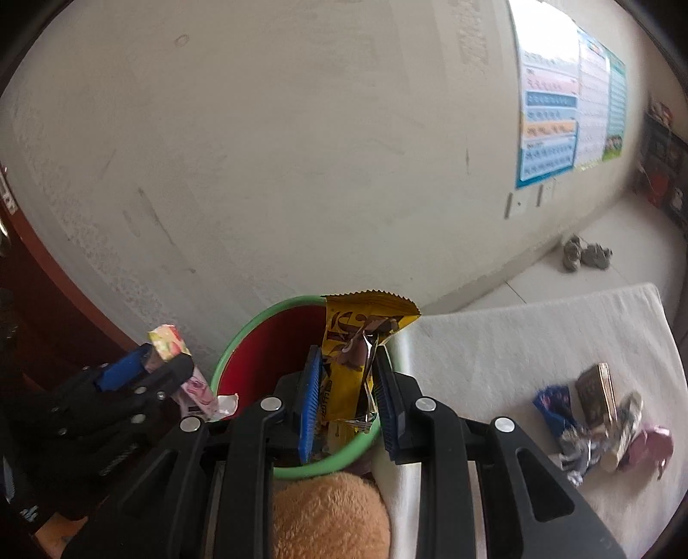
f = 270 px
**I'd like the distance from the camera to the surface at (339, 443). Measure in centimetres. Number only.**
36.1

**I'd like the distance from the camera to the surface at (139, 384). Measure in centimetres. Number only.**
11.3

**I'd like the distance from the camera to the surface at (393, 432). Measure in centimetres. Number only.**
6.8

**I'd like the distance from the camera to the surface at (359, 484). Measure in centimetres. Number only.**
19.7

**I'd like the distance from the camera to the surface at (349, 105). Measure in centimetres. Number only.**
33.6

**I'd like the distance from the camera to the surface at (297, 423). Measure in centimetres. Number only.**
7.2

